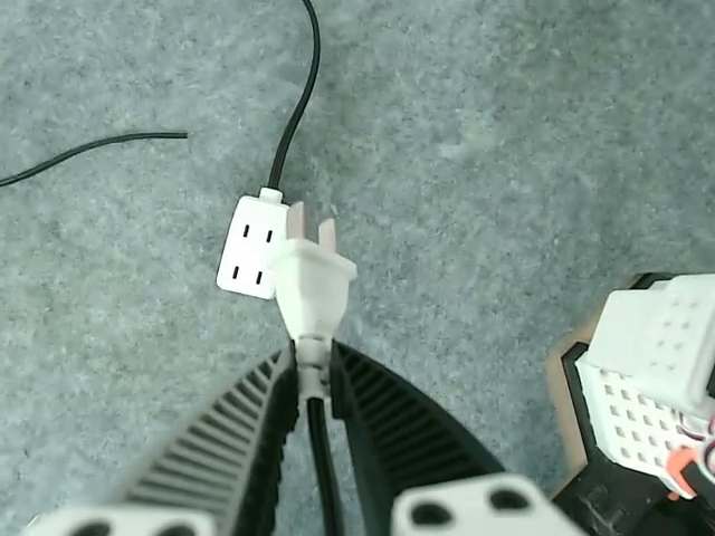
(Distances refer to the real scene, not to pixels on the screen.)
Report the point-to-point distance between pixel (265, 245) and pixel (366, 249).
The direct distance between pixel (265, 245) and pixel (366, 249) works out to 56 millimetres.

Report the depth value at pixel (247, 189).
Pixel (247, 189) lies at roughly 275 millimetres from the camera.

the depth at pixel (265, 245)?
Relative to the camera, pixel (265, 245) sits at a depth of 255 millimetres.

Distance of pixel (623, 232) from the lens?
From the lens, pixel (623, 232) is about 280 millimetres away.

